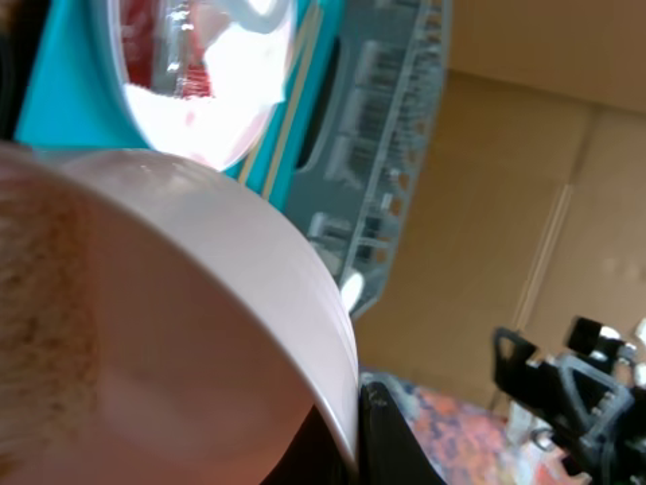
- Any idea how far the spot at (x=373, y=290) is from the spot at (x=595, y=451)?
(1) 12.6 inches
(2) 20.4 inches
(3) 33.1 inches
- 2
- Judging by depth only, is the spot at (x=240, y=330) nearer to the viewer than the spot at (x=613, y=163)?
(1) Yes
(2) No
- 1
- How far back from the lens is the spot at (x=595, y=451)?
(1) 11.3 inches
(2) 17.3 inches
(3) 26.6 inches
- 2
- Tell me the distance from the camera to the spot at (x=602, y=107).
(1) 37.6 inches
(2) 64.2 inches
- 1
